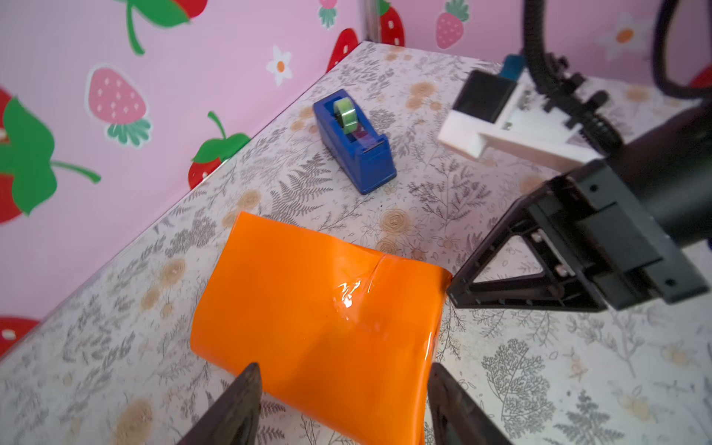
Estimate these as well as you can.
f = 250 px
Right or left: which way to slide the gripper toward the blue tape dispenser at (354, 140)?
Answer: Right.
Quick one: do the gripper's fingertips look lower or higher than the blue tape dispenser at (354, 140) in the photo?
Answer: Lower.
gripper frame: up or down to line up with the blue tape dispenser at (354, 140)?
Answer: Up.
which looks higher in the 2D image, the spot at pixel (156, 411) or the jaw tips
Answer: The jaw tips.
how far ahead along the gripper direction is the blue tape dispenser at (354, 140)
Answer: About 30.6 centimeters.
